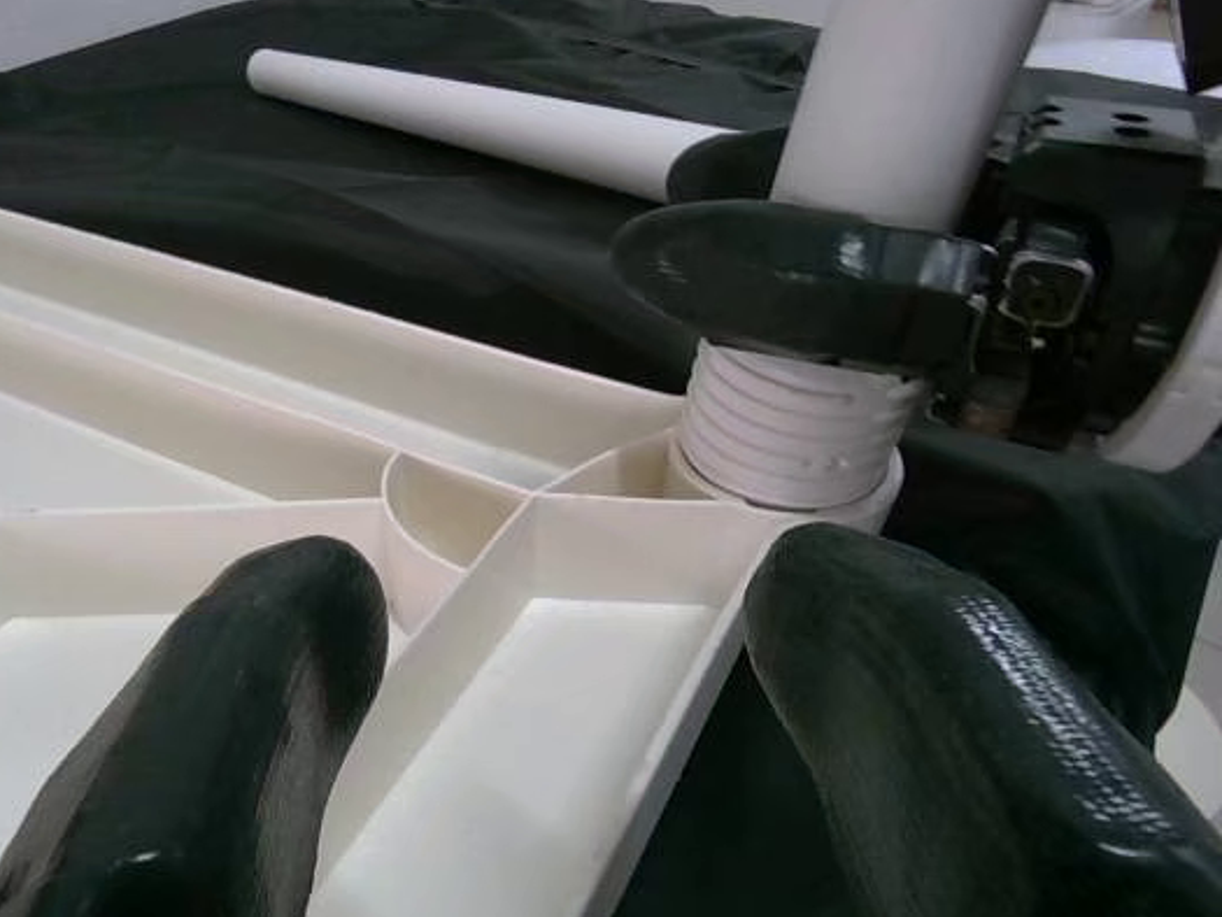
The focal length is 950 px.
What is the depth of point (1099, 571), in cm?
22.4
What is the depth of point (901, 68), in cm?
17.1
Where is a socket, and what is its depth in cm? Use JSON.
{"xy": [778, 438], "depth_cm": 19.7}
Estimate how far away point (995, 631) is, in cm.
6.9
